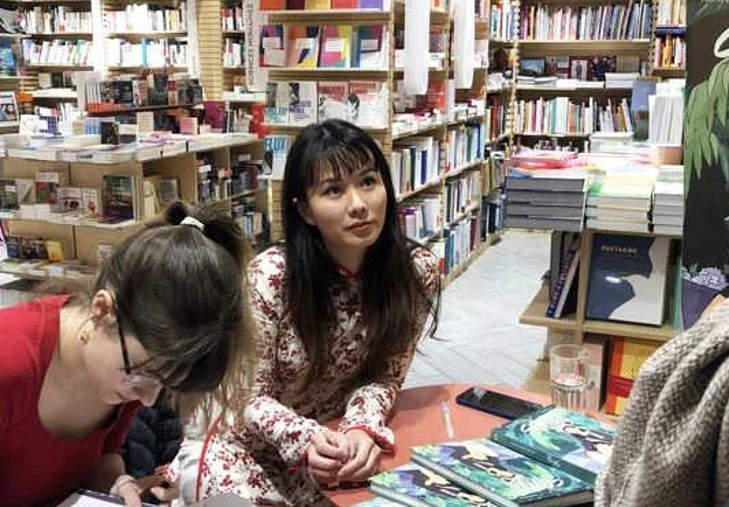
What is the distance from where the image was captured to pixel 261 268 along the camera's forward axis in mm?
1939

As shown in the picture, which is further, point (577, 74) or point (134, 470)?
point (577, 74)

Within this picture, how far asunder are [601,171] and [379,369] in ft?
5.54

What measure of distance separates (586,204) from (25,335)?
2.14 metres

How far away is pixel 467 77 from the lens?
5.59m

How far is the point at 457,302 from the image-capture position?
5.43 m

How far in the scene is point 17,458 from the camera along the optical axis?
138 cm

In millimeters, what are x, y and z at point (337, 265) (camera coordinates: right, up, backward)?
(-70, -32, -2017)

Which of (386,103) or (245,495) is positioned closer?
(245,495)

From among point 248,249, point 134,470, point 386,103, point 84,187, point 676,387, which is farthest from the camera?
point 84,187

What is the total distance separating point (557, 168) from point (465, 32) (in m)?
2.61

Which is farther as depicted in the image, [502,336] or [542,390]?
[502,336]

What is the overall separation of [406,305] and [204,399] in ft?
2.20

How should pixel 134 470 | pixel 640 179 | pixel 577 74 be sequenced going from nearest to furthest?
pixel 134 470 → pixel 640 179 → pixel 577 74

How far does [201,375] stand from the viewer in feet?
4.36

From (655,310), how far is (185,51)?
7045 mm

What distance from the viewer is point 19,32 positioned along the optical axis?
8.18m

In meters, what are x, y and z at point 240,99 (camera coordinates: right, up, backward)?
(-1.32, 1.63, -8.37)

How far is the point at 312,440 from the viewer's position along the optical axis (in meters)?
1.65

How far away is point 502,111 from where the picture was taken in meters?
7.72

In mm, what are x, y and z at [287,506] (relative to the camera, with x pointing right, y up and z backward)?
(-186, -613, -1871)

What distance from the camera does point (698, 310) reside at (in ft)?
7.20

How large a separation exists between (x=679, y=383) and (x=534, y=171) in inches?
92.4
